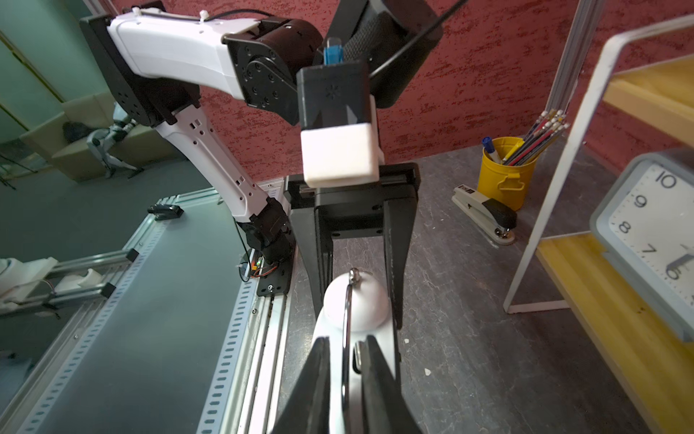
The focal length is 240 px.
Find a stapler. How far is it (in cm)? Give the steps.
Pixel: (487, 214)
Opposite edges: (476, 224), (496, 200)
Apparent span = sqrt((496 - 476)**2 + (224 - 200)**2) = 31 px
Real span ~ 6.2 cm
Depth = focal length * real span / apparent span = 240 * 6.2 / 31 = 48.0 cm
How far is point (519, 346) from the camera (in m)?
0.357
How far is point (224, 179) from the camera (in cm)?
41.3
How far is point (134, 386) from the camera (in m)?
0.452
